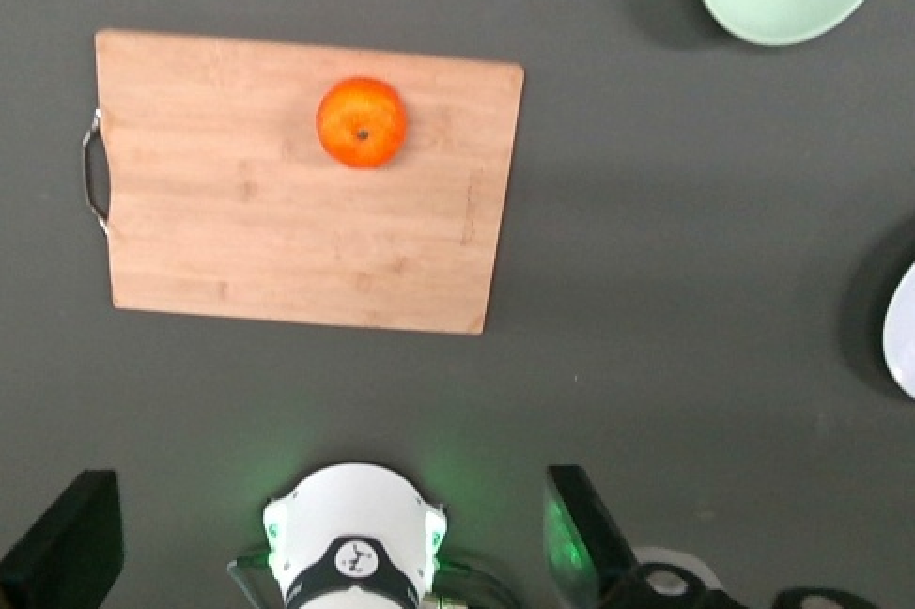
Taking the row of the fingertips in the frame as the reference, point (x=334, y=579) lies below it.
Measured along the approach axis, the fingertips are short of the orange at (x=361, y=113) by 36.7 centimetres.
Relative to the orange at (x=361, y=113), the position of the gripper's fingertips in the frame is lower.
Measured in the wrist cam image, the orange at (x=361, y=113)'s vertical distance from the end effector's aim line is 12.0 centimetres up.
